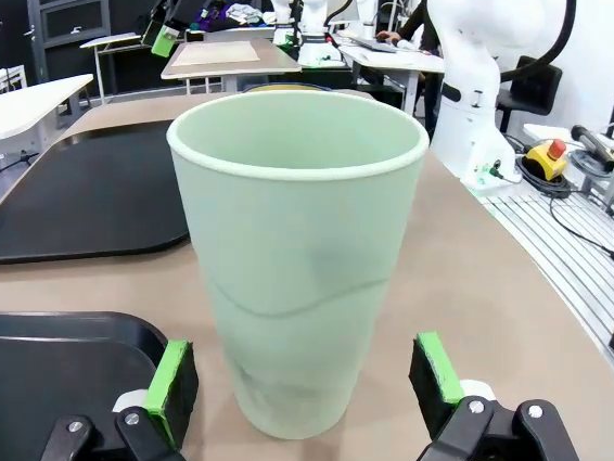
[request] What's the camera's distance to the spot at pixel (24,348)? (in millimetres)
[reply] 216 mm
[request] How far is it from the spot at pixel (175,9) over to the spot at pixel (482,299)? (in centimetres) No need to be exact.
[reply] 45 cm
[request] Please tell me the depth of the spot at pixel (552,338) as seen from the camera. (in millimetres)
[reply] 245 mm
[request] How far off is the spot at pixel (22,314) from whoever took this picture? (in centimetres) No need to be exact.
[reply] 23 cm
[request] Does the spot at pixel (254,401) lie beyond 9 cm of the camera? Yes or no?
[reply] yes
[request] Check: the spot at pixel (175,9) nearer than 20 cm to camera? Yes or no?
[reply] no
